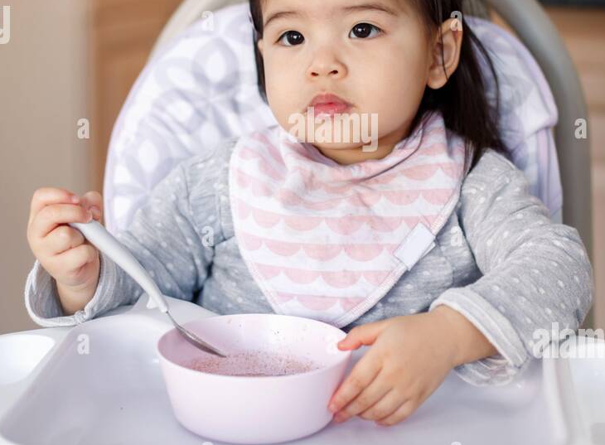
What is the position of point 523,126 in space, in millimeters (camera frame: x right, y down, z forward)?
(200, -87, 1108)

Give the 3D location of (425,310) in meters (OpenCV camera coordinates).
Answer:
(0.10, 0.07, 1.02)

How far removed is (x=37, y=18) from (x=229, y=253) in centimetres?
155

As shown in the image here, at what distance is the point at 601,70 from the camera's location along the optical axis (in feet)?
5.82

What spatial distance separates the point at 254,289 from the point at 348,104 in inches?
7.1

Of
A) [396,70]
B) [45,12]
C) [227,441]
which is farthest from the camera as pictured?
[45,12]

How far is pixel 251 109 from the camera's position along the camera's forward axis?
1.20 metres

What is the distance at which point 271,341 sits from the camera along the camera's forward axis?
0.89m

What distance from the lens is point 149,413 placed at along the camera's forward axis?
871 millimetres

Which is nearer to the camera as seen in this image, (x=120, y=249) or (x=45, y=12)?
(x=120, y=249)

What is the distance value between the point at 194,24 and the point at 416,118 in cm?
26

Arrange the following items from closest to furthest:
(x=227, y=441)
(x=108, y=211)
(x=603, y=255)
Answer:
(x=227, y=441)
(x=108, y=211)
(x=603, y=255)

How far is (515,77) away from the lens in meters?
1.13

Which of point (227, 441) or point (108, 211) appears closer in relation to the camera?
point (227, 441)

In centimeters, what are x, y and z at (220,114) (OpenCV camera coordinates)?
(-8, -10, 119)

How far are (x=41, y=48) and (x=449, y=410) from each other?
180 cm

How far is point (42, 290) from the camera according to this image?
3.02ft

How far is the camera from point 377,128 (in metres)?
1.00

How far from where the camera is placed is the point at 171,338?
2.79ft

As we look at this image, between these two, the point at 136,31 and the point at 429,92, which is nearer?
the point at 429,92

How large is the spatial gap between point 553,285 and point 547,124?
0.86 feet

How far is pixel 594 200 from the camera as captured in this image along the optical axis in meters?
1.85

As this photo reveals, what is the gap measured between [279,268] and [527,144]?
268 mm
